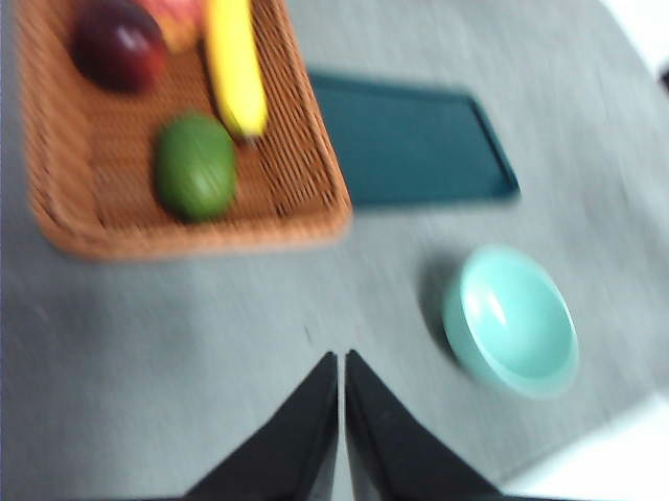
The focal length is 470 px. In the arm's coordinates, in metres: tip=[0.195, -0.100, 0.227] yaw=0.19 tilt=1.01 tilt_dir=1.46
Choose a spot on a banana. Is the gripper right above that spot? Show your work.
Banana: at (234, 65)
Going straight down, the gripper lands at: (196, 479)
Offset right in the picture: about -0.029 m, ignoring height (the point only appears right of the landing spot because of the viewpoint)
Offset up in the picture: about 0.288 m
Picture right, in the arm's axes = (cos(yaw), sin(yaw)) = (cos(0.19), sin(0.19)) = (0.982, 0.189)
Picture up, in the arm's axes = (-sin(yaw), cos(yaw)) = (-0.189, 0.982)
Move = offset right * picture right + offset up * picture up = -0.029 * (0.982, 0.189) + 0.288 * (-0.189, 0.982) = (-0.083, 0.277) m
New position = tip + move = (0.195, -0.100) + (-0.083, 0.277) = (0.112, 0.177) m
Length of the move = sqrt((-0.083)^2 + 0.277^2) = 0.289 m
Lined up (within 0.02 m)? 0.289 >= 0.02, so no
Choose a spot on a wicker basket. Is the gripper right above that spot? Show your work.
Wicker basket: at (63, 224)
Going straight down, the gripper lands at: (196, 479)
Offset right in the picture: about -0.100 m
Offset up in the picture: about 0.110 m
Picture right, in the arm's axes = (cos(yaw), sin(yaw)) = (cos(0.19), sin(0.19)) = (0.982, 0.189)
Picture up, in the arm's axes = (-sin(yaw), cos(yaw)) = (-0.189, 0.982)
Move = offset right * picture right + offset up * picture up = -0.100 * (0.982, 0.189) + 0.110 * (-0.189, 0.982) = (-0.119, 0.089) m
New position = tip + move = (0.195, -0.100) + (-0.119, 0.089) = (0.076, -0.011) m
Length of the move = sqrt((-0.119)^2 + 0.089^2) = 0.149 m
Lined up (within 0.02 m)? 0.149 >= 0.02, so no
